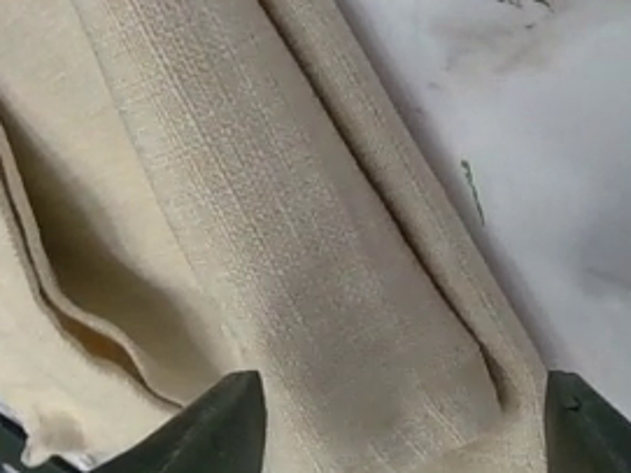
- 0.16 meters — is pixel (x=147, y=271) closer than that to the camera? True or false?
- false
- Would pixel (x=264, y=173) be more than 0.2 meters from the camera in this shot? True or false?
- false
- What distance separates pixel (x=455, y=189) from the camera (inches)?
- 6.4 inches
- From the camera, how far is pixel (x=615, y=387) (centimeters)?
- 16.7 centimeters
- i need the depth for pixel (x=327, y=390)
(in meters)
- 0.170 meters
